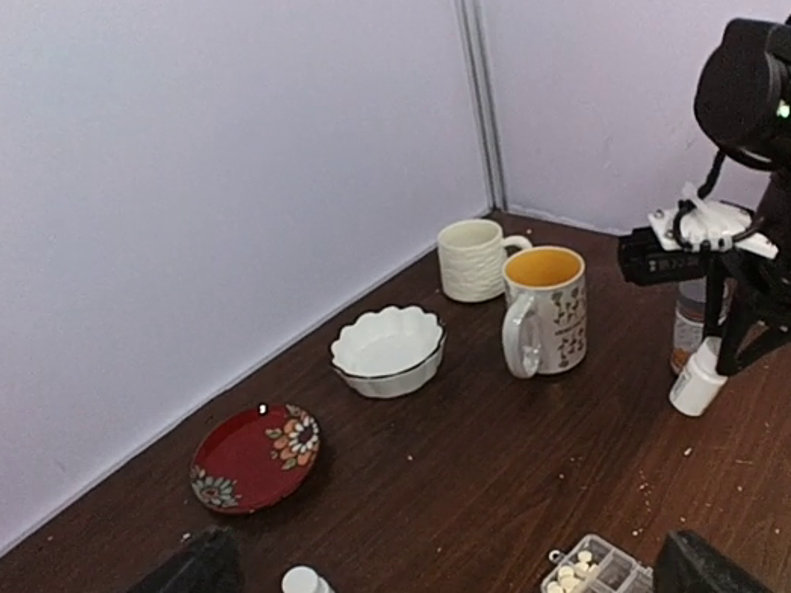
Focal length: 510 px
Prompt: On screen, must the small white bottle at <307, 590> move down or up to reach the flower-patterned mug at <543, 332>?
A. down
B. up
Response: B

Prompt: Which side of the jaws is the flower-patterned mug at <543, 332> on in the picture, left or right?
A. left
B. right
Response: B

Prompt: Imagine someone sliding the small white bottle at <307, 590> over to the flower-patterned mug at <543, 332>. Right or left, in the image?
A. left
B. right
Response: B

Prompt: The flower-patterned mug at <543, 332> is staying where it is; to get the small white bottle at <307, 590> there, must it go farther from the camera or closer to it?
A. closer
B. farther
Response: B

